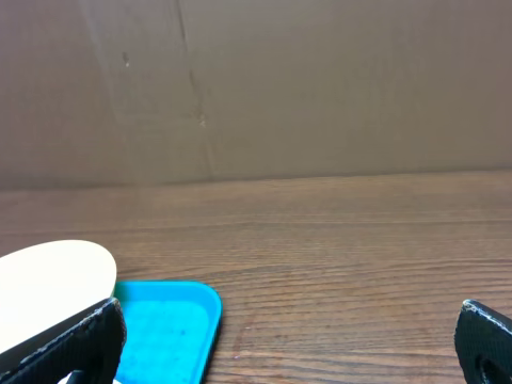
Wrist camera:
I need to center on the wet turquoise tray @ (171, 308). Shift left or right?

left

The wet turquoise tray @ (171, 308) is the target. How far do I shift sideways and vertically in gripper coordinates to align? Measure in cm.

left 12.1, down 18.5

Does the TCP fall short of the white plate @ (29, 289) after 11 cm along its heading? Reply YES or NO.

YES

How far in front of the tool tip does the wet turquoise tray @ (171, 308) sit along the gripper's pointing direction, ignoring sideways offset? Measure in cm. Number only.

19.8

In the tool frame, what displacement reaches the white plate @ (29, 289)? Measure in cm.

left 28.2, down 18.1, forward 22.0

